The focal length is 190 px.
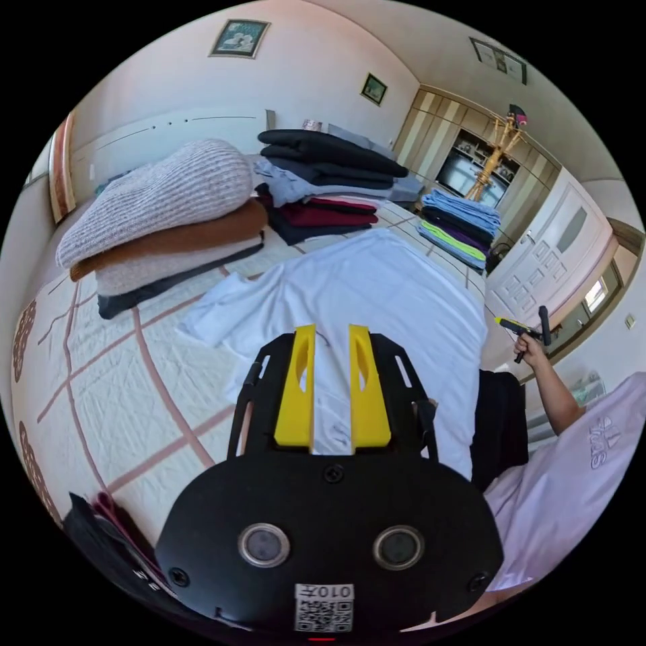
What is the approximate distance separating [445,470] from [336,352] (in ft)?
0.914

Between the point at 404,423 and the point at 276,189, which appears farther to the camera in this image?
the point at 276,189

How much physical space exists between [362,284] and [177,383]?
16.82 inches

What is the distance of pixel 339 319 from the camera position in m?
0.366

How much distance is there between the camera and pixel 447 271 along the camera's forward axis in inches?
25.99

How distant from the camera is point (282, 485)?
0.141 feet

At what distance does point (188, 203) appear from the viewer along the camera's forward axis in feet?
0.705

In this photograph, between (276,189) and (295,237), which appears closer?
(276,189)

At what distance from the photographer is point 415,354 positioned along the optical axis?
35.7 centimetres

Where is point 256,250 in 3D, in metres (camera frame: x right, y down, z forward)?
(-0.169, -0.195, 0.428)

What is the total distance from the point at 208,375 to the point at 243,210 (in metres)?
0.328

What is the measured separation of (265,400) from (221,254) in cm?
38.5

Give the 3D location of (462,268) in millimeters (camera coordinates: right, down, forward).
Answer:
(675, -299, 750)

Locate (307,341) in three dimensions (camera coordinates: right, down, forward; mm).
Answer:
(-10, 7, 108)

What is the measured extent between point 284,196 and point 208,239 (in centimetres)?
20.0

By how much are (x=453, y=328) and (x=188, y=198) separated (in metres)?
0.651

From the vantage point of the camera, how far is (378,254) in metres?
0.569

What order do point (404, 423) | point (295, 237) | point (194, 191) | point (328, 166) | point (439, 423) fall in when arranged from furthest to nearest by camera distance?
point (295, 237) > point (328, 166) > point (439, 423) > point (194, 191) > point (404, 423)

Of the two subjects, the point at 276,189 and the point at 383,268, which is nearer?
the point at 276,189

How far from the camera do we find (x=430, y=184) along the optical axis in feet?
8.768

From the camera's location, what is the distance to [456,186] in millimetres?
2415

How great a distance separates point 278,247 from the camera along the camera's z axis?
466mm

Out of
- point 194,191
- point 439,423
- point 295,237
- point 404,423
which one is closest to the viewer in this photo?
point 404,423
